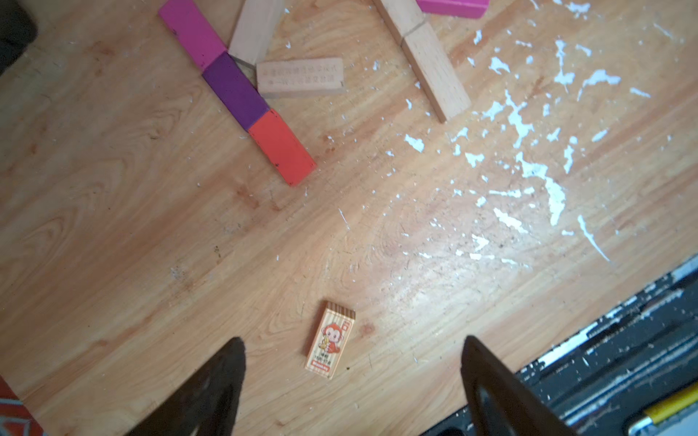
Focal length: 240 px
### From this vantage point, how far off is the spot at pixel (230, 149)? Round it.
about 23 centimetres

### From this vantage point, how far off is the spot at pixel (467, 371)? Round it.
about 9 centimetres

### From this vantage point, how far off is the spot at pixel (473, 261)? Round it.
about 23 centimetres

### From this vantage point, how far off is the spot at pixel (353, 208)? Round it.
about 23 centimetres

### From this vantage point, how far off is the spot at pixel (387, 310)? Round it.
about 24 centimetres

